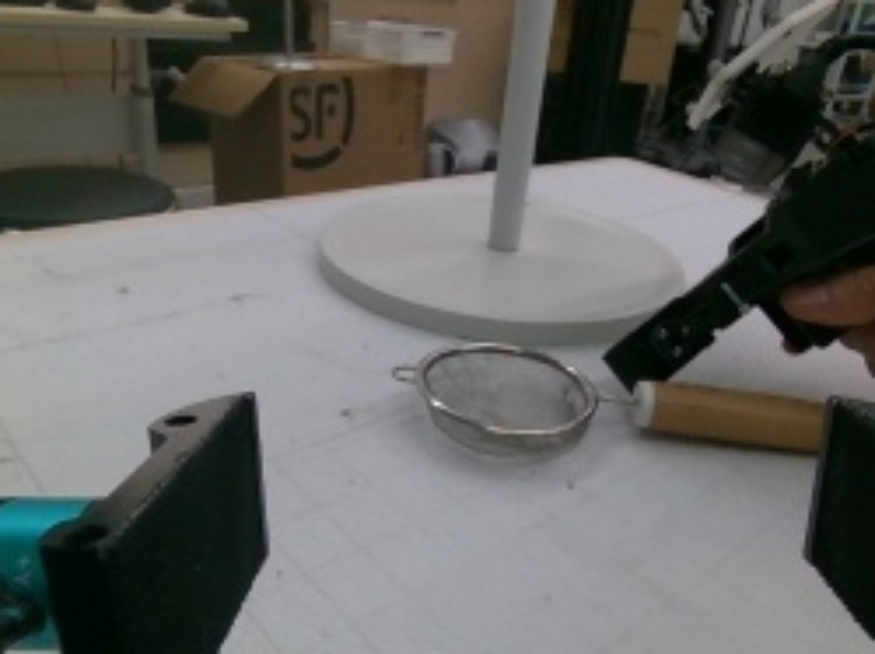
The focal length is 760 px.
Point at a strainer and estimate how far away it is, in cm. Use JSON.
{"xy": [512, 400], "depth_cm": 30.5}
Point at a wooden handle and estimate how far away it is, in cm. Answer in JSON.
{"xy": [768, 421], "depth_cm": 29.5}
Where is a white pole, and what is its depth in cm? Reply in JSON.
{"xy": [533, 29], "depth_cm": 37.9}
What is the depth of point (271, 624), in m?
0.201
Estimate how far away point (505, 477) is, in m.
0.269
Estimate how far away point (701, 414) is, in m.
0.294
